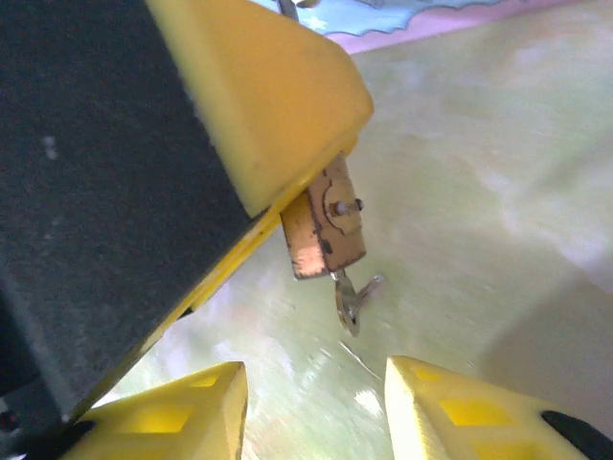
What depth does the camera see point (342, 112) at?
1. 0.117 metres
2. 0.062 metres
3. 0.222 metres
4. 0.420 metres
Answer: 2
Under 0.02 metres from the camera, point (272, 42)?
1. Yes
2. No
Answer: 2
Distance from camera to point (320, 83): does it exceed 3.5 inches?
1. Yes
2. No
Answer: 2
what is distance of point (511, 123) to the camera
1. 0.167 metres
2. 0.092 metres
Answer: 2
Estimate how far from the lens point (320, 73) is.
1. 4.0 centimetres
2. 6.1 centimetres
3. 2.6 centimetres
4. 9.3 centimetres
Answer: 2
